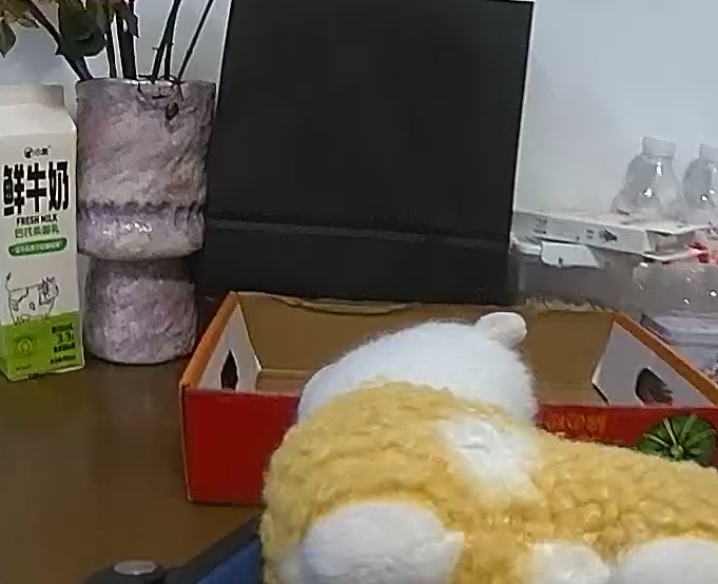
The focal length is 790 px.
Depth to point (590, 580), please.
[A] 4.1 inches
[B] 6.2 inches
[A]
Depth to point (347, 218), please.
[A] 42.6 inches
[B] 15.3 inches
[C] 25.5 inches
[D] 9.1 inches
[C]
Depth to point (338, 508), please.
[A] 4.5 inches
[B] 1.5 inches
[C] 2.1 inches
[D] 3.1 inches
[A]
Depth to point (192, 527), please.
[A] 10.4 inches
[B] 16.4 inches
[B]
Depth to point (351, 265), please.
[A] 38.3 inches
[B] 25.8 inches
[B]
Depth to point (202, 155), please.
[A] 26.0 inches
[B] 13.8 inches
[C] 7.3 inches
[A]
